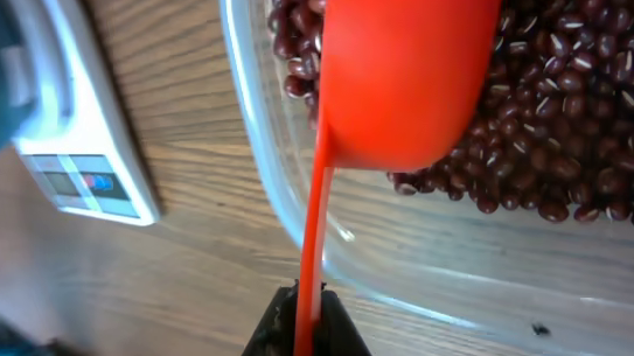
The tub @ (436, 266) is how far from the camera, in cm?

~17.9 cm

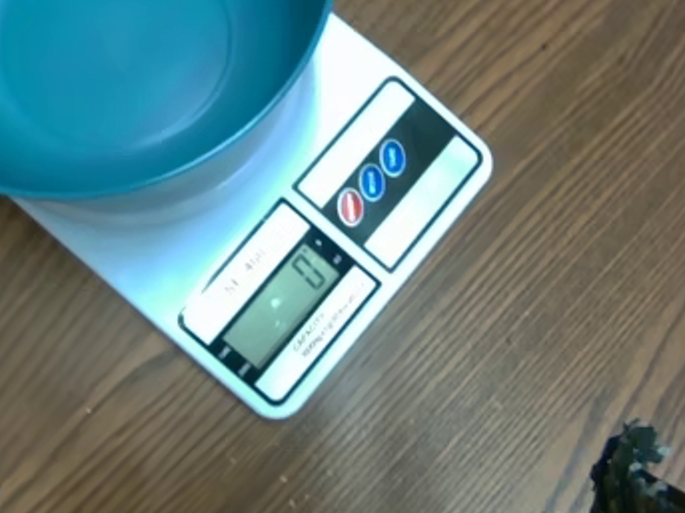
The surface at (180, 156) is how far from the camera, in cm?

~24.4 cm

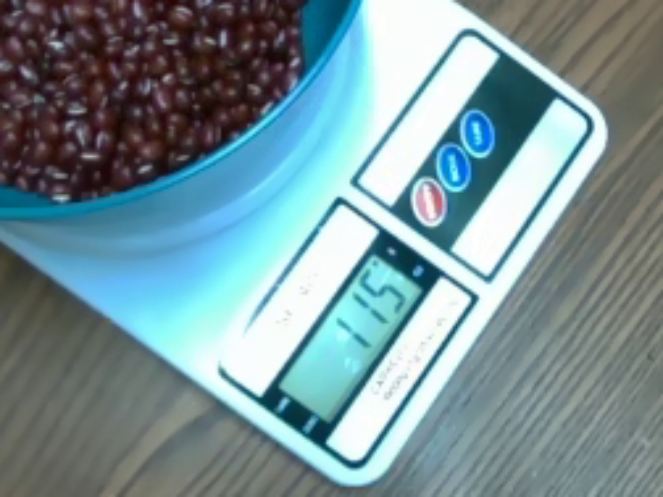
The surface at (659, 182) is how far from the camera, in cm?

~29.7 cm

